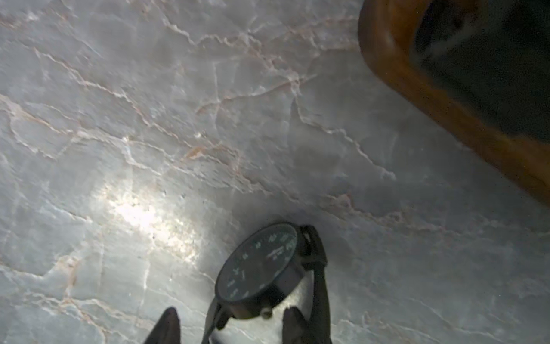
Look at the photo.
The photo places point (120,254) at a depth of 0.13 meters.
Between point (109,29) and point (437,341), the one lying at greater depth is point (437,341).
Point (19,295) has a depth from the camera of 0.13 meters.
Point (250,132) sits 0.13 meters from the camera.
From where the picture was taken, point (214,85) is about 0.12 meters away.
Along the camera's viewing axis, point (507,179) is 0.14 meters out.
